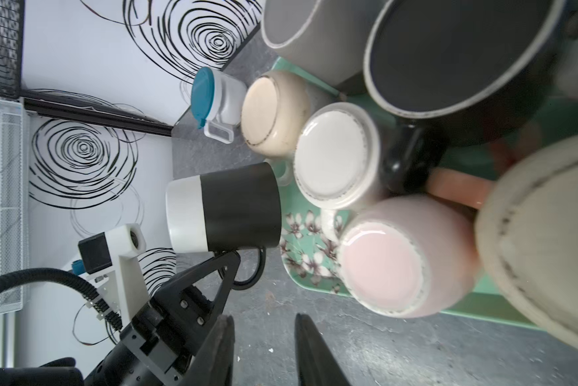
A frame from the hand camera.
If the mug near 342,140 were slid left in the camera's view with the gripper held still, would the two get closer?

Yes

Are both of these false from the camera's view: 'the mug is right of the gripper' and 'the gripper is left of the mug'?

No

Which way, right or left, should you tell someone standing behind the camera and facing the same way to turn so the green flowered tray near 475,164 is straight ahead?

Right

